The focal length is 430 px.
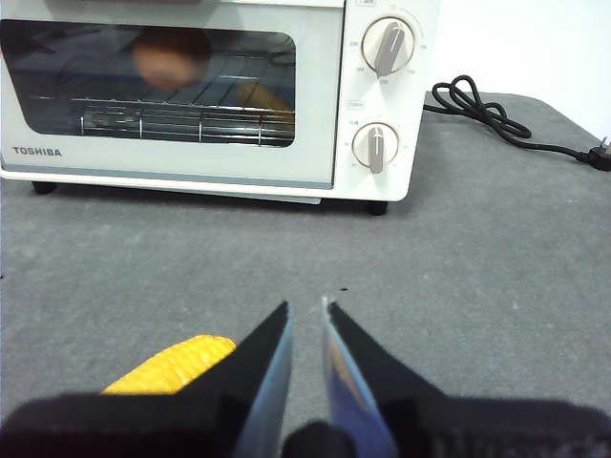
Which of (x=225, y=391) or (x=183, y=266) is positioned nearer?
(x=225, y=391)

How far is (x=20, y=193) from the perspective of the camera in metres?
0.406

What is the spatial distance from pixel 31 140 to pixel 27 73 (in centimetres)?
5.7

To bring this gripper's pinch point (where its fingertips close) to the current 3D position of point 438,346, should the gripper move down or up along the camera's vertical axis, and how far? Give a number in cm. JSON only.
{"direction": "down", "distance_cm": 5.1}

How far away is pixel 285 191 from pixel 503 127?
375mm

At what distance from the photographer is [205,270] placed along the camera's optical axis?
0.328 meters

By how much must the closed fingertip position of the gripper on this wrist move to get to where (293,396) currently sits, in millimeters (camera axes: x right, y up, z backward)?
(-11, -69, -108)

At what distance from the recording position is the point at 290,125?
34.7 centimetres

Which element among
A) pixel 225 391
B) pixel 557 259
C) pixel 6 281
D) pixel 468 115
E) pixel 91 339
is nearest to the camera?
pixel 225 391

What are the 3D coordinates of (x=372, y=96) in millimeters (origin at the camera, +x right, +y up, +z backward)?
(45, 99, -326)

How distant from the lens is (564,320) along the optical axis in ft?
1.002

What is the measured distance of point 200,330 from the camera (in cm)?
27.8

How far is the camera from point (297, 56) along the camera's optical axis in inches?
12.42

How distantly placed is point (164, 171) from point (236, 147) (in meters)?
0.068

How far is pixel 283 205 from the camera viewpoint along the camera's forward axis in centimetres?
41.3

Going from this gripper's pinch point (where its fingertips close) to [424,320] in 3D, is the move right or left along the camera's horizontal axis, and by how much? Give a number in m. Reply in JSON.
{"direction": "right", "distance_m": 0.077}

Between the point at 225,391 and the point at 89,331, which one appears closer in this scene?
the point at 225,391

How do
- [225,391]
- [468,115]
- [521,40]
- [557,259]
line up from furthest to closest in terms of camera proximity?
1. [521,40]
2. [468,115]
3. [557,259]
4. [225,391]

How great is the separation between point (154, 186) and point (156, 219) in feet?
0.097

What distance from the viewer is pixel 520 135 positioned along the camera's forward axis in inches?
23.11

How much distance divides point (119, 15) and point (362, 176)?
215 mm

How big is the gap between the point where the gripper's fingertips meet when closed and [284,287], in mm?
185

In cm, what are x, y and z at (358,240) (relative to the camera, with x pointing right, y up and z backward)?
(3.9, -1.2, -37.1)

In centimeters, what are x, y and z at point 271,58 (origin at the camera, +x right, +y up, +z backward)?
(-3.1, 12.5, -32.0)

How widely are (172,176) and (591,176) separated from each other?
0.464 meters

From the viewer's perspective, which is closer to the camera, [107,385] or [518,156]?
[107,385]

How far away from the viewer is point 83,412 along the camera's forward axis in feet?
0.177
